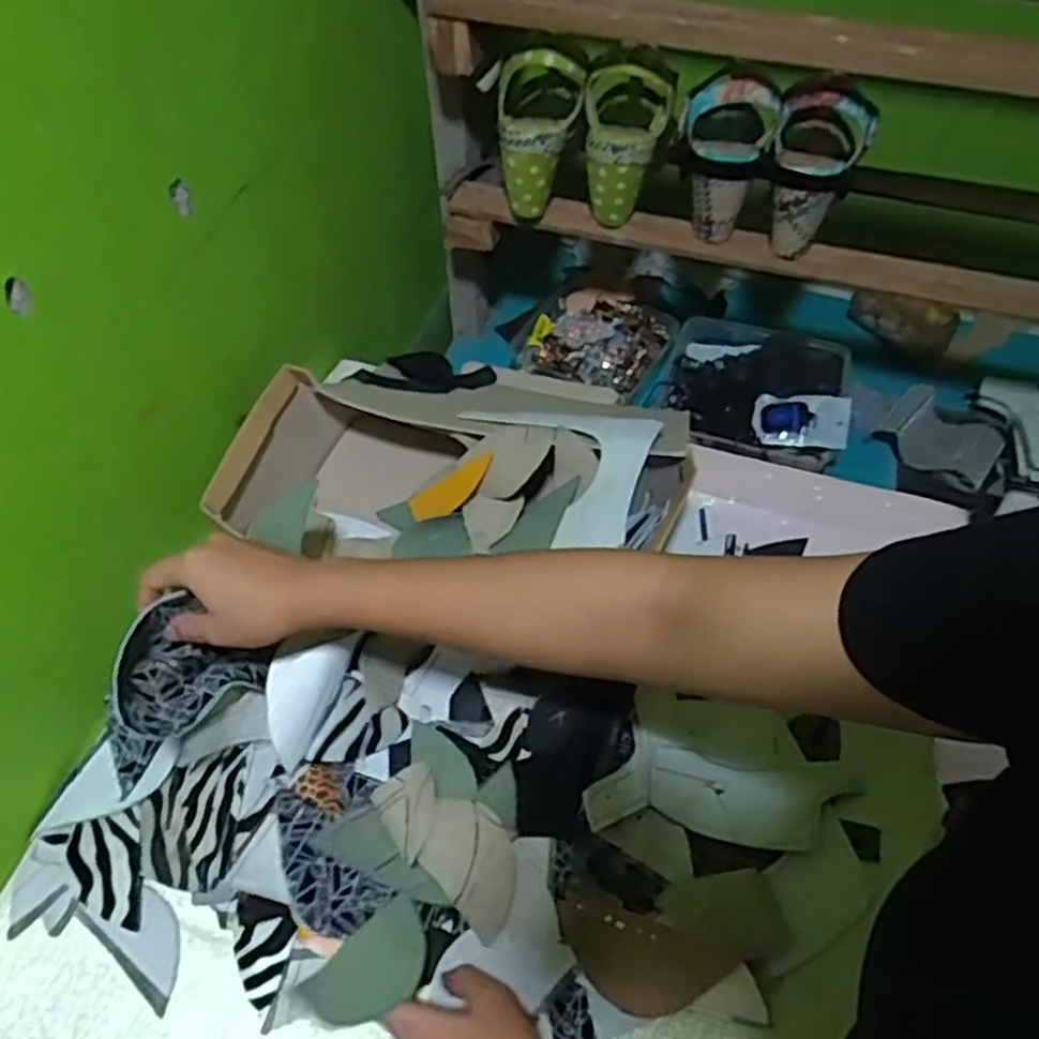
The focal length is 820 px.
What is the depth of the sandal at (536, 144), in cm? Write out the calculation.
Edge pixels: (546, 46), (522, 220)
True size: about 16.3 cm
Size in the image = sqrt((546 - 522)^2 + (220 - 46)^2) = 176 px
Depth = focal length * true size / size in the image = 820 * 16.3 / 176 = 75.9 cm
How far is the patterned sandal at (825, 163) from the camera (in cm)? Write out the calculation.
Edge pixels: (831, 73), (793, 260)
True size: about 16.8 cm
Size in the image = sqrt((831 - 793)^2 + (260 - 73)^2) = 191 px
Depth = focal length * true size / size in the image = 820 * 16.8 / 191 = 72.1 cm
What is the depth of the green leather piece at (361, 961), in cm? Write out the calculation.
Edge pixels: (310, 1012), (419, 911)
True size: about 8.8 cm
Size in the image = sqrt((419 - 310)^2 + (1012 - 911)^2) = 149 px
Depth = focal length * true size / size in the image = 820 * 8.8 / 149 = 48.4 cm
